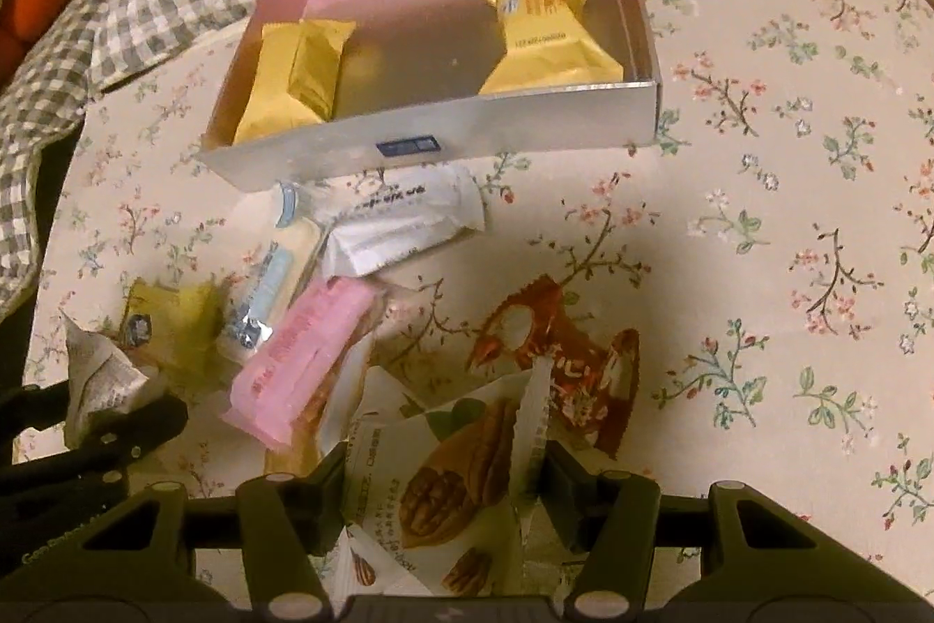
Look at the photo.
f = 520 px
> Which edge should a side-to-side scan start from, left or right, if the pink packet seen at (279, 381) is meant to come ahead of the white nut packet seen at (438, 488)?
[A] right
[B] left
B
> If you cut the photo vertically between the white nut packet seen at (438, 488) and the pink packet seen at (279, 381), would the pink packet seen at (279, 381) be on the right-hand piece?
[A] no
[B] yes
A
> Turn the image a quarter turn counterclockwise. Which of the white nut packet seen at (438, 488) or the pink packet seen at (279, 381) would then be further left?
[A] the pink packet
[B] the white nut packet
A
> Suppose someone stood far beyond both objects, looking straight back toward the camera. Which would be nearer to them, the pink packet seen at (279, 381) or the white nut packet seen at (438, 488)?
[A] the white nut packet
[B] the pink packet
B
